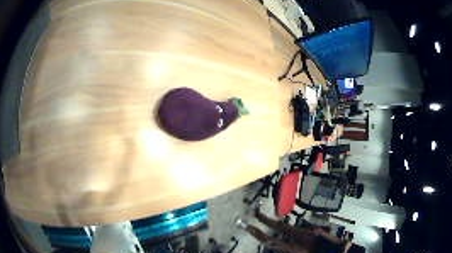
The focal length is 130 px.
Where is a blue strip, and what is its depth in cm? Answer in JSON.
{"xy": [174, 223], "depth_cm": 30.1}
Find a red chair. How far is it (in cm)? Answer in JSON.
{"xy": [288, 192], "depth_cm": 112.7}
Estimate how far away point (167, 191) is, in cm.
23.6
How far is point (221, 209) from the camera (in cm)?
122.2
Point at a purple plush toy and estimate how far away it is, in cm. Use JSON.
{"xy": [194, 114], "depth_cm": 19.1}
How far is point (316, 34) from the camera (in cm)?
34.2
